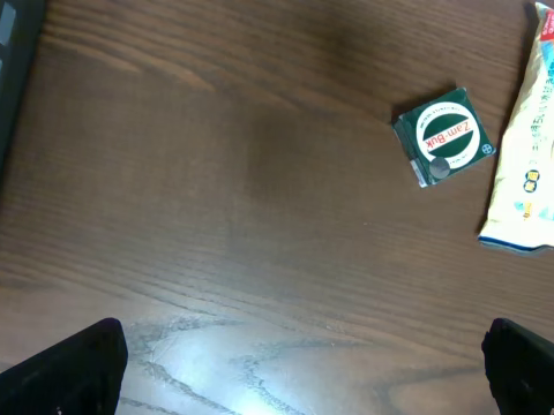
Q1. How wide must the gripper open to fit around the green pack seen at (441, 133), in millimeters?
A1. Looks like 63mm.

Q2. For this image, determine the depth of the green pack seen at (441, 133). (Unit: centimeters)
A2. I'd say 30.2cm.

